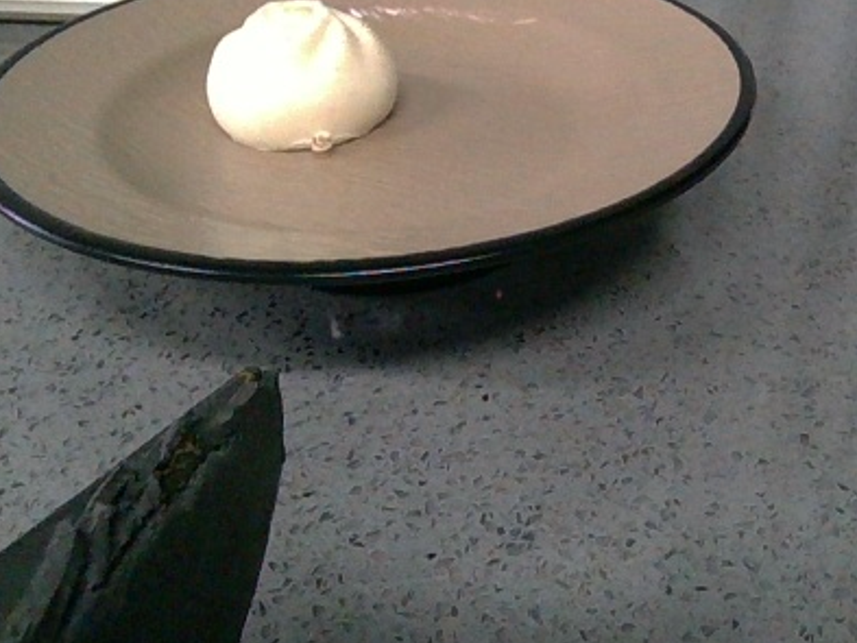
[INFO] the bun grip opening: 5.6 cm
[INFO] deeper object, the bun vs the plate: the plate
